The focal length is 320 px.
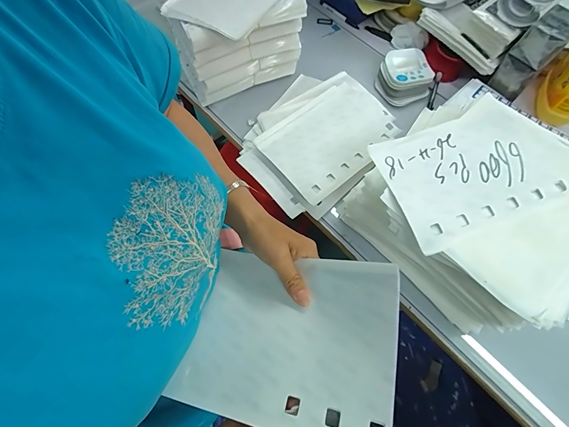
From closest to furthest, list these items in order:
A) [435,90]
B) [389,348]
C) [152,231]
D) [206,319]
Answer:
[152,231], [389,348], [206,319], [435,90]

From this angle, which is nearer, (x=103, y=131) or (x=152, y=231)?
(x=103, y=131)

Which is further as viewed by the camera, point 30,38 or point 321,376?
point 321,376

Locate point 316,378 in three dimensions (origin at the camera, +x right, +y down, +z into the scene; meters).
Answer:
(0.030, 0.156, 0.305)

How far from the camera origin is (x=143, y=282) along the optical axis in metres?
0.24

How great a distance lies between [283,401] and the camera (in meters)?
0.30

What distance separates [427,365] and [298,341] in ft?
1.93

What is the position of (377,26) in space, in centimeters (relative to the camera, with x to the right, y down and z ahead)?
(22.3, -45.0, 77.9)

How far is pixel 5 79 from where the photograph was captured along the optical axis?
0.17 m

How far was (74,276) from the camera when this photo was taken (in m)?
0.20

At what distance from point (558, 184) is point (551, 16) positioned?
0.36 metres

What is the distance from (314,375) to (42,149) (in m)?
0.28

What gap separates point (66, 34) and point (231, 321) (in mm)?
291

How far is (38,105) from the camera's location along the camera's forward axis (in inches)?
7.35

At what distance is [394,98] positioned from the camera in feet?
2.27

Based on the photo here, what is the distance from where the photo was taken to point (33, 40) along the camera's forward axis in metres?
0.19

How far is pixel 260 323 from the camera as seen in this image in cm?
34.5

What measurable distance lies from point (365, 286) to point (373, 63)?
0.61 meters

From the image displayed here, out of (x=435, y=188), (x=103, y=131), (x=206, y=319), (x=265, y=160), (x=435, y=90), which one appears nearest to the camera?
(x=103, y=131)

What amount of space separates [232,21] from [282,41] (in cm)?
13.4

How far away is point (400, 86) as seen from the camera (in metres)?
0.69

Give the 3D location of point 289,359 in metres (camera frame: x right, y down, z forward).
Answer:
(0.005, 0.146, 0.320)

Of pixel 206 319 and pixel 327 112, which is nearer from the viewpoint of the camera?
pixel 206 319
